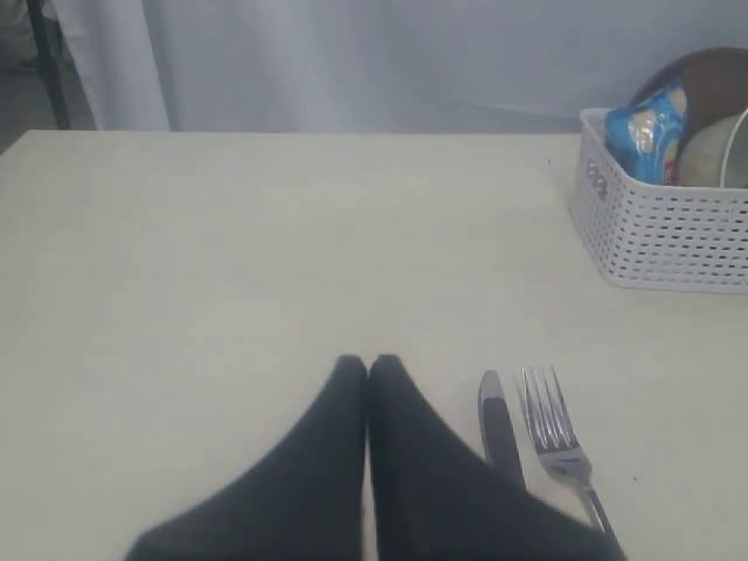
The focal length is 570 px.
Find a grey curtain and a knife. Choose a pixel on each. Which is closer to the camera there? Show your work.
Grey curtain: at (408, 57), depth ≈ 74.7 cm
Knife: at (500, 428), depth ≈ 31.5 cm
Compare the depths: 31.5 < 74.7
Closer to the camera: knife
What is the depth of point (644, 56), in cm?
74.9
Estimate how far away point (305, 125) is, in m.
0.793
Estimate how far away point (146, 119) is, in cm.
80.5
